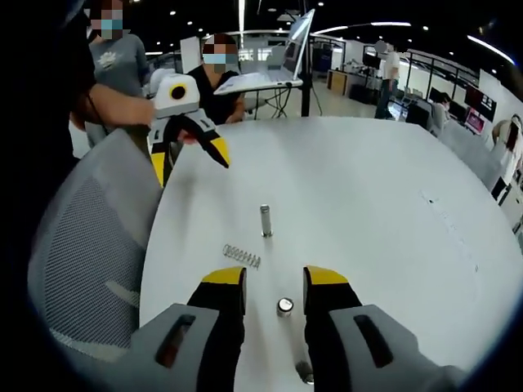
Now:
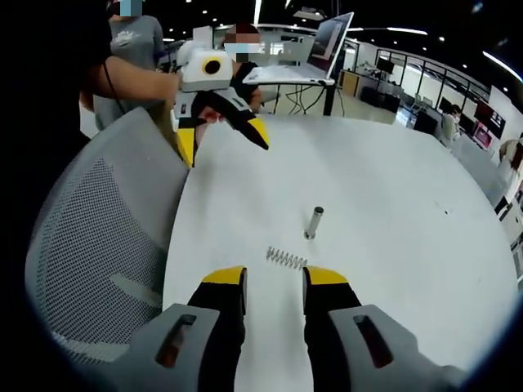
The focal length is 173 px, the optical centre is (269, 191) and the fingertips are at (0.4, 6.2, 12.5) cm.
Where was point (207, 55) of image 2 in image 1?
[172, 81]
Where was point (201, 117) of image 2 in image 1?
[179, 138]
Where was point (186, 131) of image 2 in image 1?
[158, 155]
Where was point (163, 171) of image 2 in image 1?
[145, 188]
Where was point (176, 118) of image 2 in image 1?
[150, 144]
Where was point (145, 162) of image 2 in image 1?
[128, 180]
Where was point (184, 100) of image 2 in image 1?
[157, 126]
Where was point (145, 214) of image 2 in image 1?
[129, 226]
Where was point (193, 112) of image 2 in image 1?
[165, 137]
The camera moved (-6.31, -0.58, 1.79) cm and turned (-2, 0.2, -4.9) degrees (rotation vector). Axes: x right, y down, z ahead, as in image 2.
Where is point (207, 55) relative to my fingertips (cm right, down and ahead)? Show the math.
In image 1: (172, 81)
Lens distortion: too large to triangulate
Depth ≈ 16.3 cm
Right of the camera ≈ -8.2 cm
Down from the camera ≈ -17.8 cm
Offset = (right, down, depth) - fingertips = (-8.2, -17.8, 16.3) - (0.4, 6.2, 12.5) = (-8.6, -24.0, 3.8) cm
Would the fingertips close on that exact spot? no
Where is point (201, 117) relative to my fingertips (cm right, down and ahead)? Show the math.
In image 1: (179, 138)
Lens distortion: too large to triangulate
Depth ≈ 26.6 cm
Right of the camera ≈ -11.9 cm
Down from the camera ≈ -13.0 cm
Offset = (right, down, depth) - fingertips = (-11.9, -13.0, 26.6) - (0.4, 6.2, 12.5) = (-12.3, -19.2, 14.1) cm
Would the fingertips close on that exact spot? no
